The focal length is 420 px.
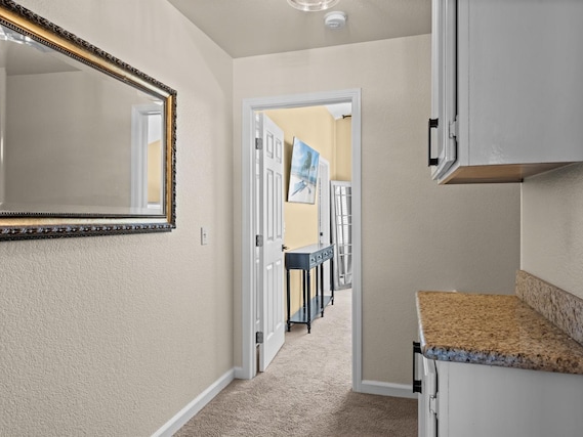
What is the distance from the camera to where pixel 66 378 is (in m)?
1.62

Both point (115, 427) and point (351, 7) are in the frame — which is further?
point (351, 7)

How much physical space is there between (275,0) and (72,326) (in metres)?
1.89

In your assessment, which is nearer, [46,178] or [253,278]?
[46,178]

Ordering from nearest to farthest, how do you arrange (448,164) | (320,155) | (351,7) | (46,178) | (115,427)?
1. (448,164)
2. (46,178)
3. (115,427)
4. (351,7)
5. (320,155)

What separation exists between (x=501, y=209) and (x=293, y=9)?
1747 millimetres

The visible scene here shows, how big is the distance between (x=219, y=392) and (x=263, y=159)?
171 centimetres

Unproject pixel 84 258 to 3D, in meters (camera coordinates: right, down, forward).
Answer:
(-0.84, 0.16, 1.70)

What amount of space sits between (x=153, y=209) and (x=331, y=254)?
374 centimetres

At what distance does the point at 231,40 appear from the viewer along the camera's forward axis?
2.79 m

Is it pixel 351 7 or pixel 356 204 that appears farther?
pixel 356 204

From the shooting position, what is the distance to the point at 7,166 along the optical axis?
137 centimetres

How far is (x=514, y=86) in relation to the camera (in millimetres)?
1051

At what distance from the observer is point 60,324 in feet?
5.21

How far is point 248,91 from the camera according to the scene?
309cm

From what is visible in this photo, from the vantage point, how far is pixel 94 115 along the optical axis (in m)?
1.75

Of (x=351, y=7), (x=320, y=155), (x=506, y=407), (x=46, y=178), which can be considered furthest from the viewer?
(x=320, y=155)

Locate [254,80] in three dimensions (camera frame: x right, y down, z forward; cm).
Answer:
(-27, -102, 308)

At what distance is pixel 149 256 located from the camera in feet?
6.99

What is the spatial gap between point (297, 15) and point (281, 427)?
2379 mm

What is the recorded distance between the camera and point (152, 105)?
2.13 metres

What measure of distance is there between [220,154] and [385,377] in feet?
6.24

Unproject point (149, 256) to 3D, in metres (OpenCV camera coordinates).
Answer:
(-0.72, 0.19, 2.13)
